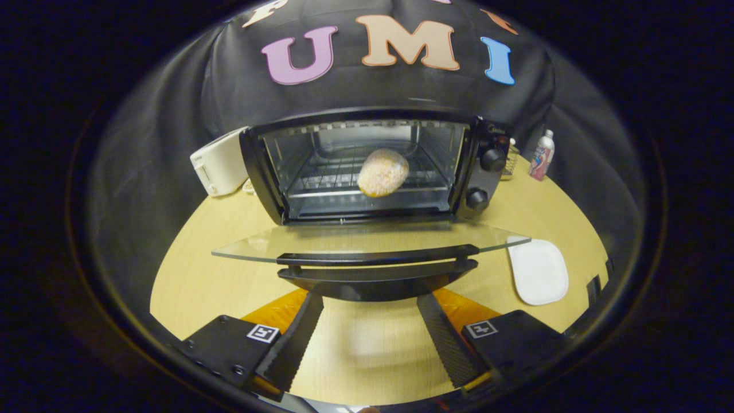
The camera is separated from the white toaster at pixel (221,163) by 34.4 cm.
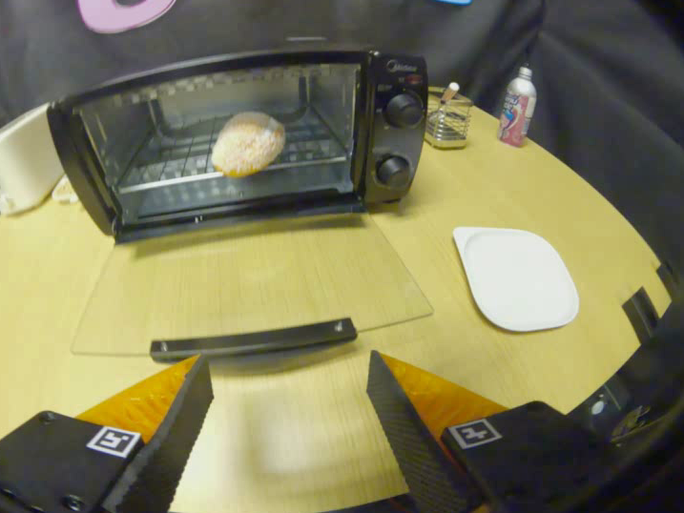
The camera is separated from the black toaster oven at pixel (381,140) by 27.7 cm.
